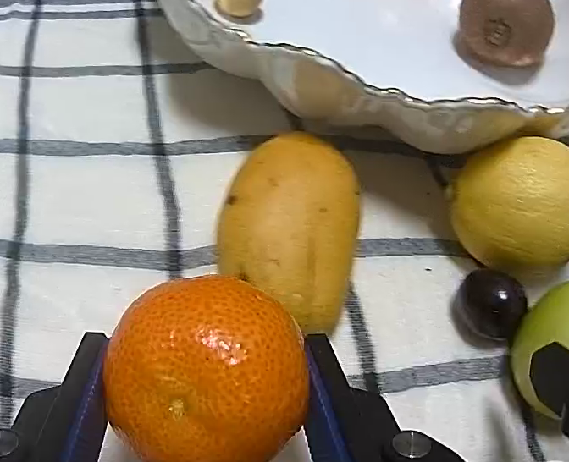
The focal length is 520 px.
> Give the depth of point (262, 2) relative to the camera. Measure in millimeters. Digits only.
275
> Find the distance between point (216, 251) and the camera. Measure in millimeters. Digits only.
172
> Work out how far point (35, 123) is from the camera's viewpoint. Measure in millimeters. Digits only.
212
